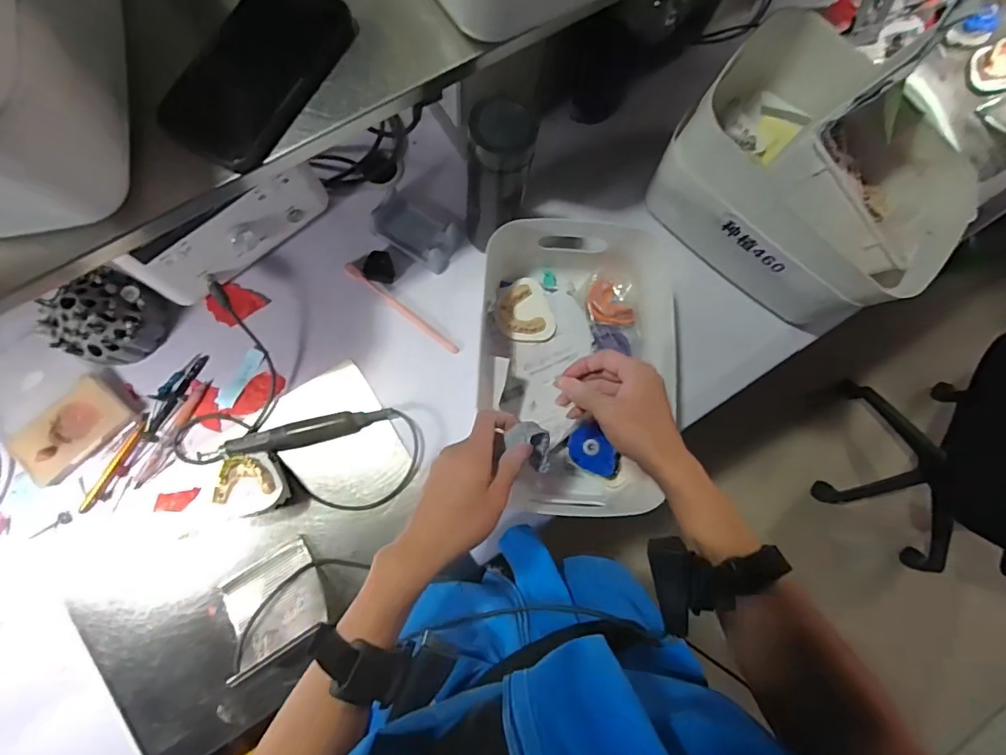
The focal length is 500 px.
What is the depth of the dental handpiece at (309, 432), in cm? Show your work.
Opposite edges: (222, 453), (396, 410)
Real span ≈ 21.2 cm
Span in the image = √((396 − 222)² + (453 − 410)²) = 179 px
Distance = focal length × real span ÷ span in the image = 500 × 21.2 ÷ 179 = 59.2 cm
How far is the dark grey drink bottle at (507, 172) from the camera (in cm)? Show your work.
Opposite edges: (489, 97), (485, 250)
Real span ≈ 16.2 cm
Span in the image = √((489 − 485)² + (250 − 97)²) = 153 px
Distance = focal length × real span ÷ span in the image = 500 × 16.2 ÷ 153 = 52.9 cm
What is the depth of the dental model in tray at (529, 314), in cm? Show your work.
Opposite edges: (524, 277), (524, 342)
Real span ≈ 8.0 cm
Span in the image = 342 − 277 = 65 px
Distance = focal length × real span ÷ span in the image = 500 × 8.0 ÷ 65 = 61.5 cm
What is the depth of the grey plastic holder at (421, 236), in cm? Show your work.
Opposite edges: (374, 208), (450, 258)
Real span ≈ 11.4 cm
Span in the image = √((450 − 374)² + (258 − 208)²) = 91 px
Distance = focal length × real span ÷ span in the image = 500 × 11.4 ÷ 91 = 62.6 cm
